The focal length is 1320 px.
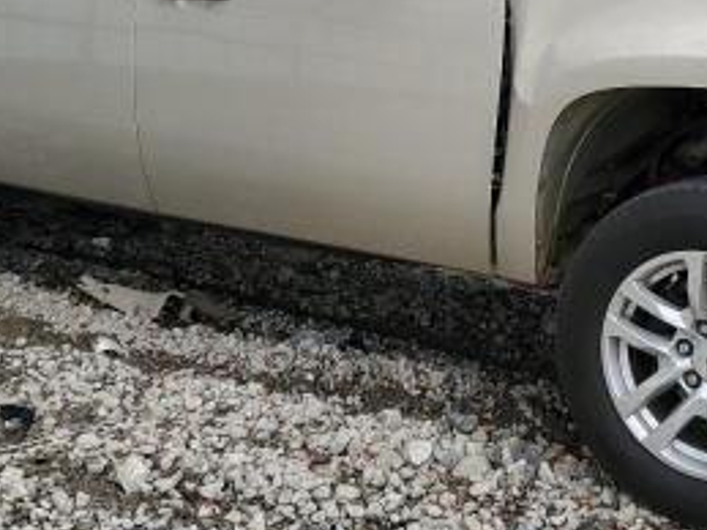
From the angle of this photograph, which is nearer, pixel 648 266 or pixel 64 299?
pixel 648 266

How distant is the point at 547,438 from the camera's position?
3.59m

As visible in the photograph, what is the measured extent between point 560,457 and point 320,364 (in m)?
0.95

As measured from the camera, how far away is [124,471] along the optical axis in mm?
3473

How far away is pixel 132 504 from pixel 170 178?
42.1 inches

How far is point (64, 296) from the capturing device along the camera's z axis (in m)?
4.85

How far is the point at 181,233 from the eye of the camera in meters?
5.61

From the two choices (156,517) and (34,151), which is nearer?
(156,517)

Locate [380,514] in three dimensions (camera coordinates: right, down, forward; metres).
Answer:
(0.07, 0.59, 3.25)

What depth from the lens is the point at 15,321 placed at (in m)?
4.59

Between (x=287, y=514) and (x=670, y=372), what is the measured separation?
38.1 inches

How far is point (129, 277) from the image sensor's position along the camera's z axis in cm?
503

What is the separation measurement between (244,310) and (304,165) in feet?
3.65

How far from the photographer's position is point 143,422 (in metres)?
3.77

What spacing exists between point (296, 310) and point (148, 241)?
114 centimetres

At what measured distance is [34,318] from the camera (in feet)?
15.2

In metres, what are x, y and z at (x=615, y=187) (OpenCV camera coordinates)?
(0.69, -0.20, 3.42)

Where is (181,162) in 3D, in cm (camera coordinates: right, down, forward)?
(-50, -30, 393)

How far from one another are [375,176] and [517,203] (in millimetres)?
427

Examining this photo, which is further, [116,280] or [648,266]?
[116,280]

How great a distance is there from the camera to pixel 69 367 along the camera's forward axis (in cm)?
417
